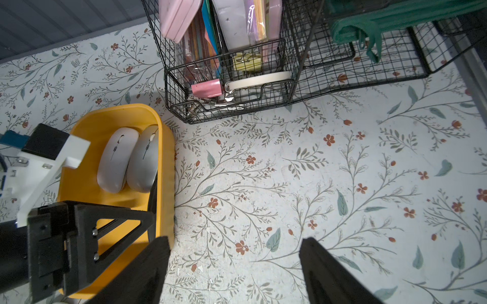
**Does the white mouse at [117, 152] stretch wider than 10 cm?**
no

**How far is the white mouse at [117, 152] located from the mustard-yellow rounded plastic storage box at [100, 122] (cm)? A rough figure will do.**
6 cm

